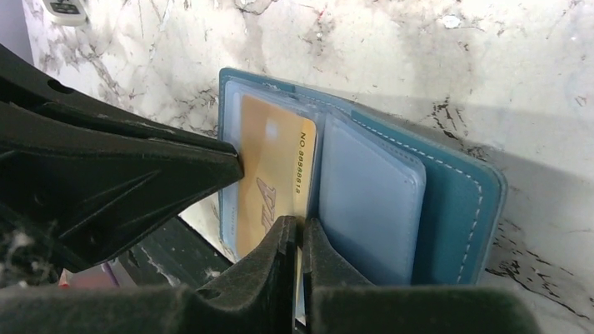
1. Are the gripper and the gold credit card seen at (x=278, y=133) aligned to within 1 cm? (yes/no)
no
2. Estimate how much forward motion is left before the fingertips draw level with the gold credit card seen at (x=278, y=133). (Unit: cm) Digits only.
3.1
